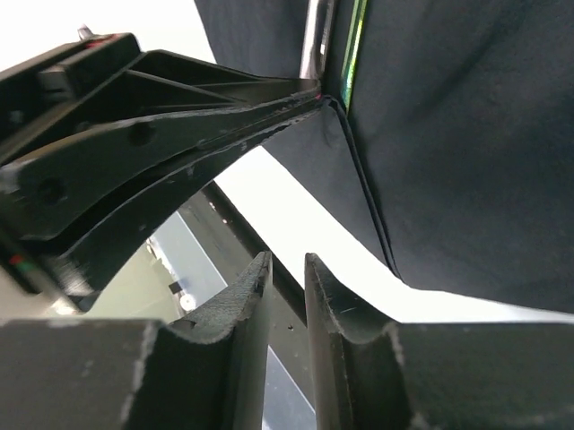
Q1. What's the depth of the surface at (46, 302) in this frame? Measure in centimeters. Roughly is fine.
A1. ~12 centimeters

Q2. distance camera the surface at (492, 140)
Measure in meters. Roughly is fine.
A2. ~0.11 meters

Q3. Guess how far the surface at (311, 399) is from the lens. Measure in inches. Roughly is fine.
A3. ~14 inches

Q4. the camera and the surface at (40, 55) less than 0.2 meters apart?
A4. yes

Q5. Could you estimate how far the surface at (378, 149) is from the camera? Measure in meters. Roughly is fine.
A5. ~0.15 meters

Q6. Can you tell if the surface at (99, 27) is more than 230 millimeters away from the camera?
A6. yes

